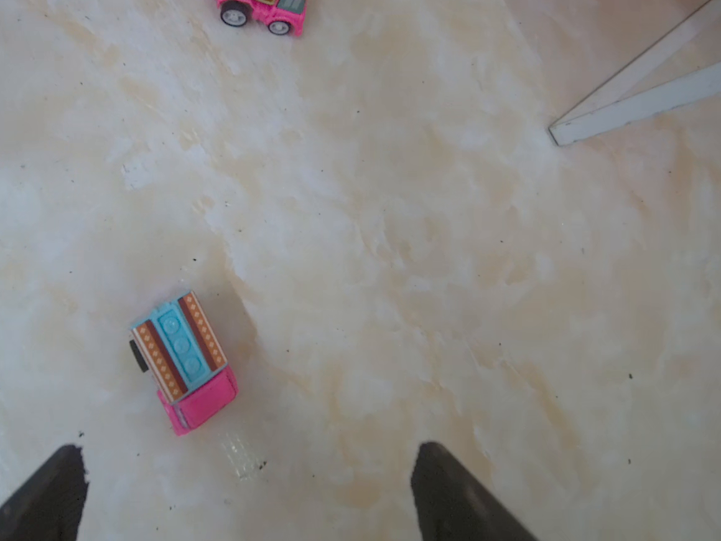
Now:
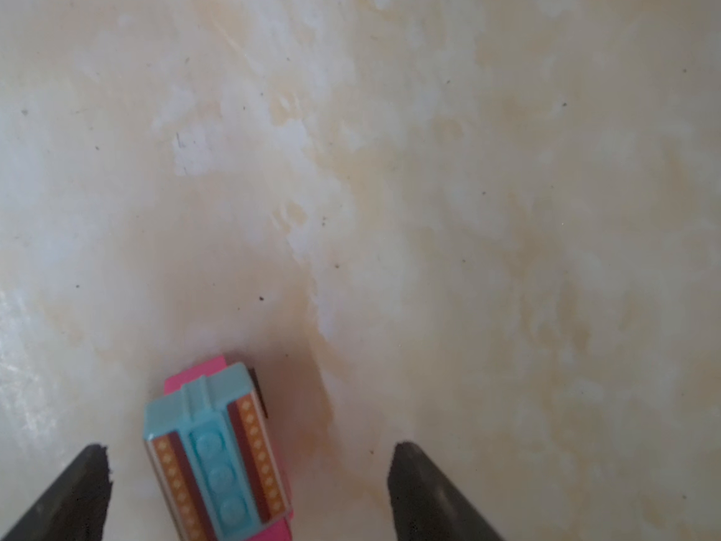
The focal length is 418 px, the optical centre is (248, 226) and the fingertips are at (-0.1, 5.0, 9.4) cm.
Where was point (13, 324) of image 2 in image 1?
[29, 305]
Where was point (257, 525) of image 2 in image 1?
[209, 373]
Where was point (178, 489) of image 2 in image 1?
[157, 356]
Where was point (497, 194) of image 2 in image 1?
[330, 170]
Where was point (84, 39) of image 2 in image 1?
[56, 117]
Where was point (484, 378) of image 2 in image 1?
[349, 287]
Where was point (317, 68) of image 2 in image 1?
[204, 113]
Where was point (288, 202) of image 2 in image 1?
[201, 195]
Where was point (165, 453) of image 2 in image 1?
[145, 335]
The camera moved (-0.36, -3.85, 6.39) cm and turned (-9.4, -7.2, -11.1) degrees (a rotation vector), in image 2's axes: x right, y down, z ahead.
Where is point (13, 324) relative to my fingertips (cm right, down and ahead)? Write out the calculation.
Match in image 1: (29, 305)
Lens distortion: small
With the camera's turn undone = (29, 305) rotated by (9.4, 7.2, 11.1) degrees = (90, 198)
Disparity in y = 198 - 324 = -126 px
Pixels from centre = 198 - 226 = -28 px
Depth = (focal length * move down - pixels from centre * move ahead) / disparity = (418 * (-3.85) - (-28) * 6.39) / (-126) = (-1609.3 - (-178.92)) / (-126) = -1430.38 / (-126) = 11.4 cm
Right of the camera ~ -6.5 cm
Down from the camera ~ 2.5 cm
From the fingertips = (right, down, depth) - fingertips = (-6.5, 2.5, 11.4) - (-0.1, 5.0, 9.4) = (-6.4, -2.5, 2.0) cm
Between the fingers? no
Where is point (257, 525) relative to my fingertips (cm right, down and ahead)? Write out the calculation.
Match in image 1: (209, 373)
Lens distortion: small
With the camera's turn undone = (209, 373) rotated by (9.4, 7.2, 11.1) degrees = (242, 294)
Disparity in y = 294 - 525 = -231 px
Pixels from centre = 294 - 226 = 68 px
Depth = (focal length * move down - pixels from centre * move ahead) / disparity = (418 * (-3.85) - 68 * 6.39) / (-231) = (-1609.3 - 434.52) / (-231) = -2043.82 / (-231) = 8.8 cm
Right of the camera ~ 0.2 cm
Down from the camera ~ 5.9 cm
From the fingertips = (right, down, depth) - fingertips = (0.2, 5.9, 8.8) - (-0.1, 5.0, 9.4) = (0.3, 0.9, -0.6) cm
Between the fingers? yes
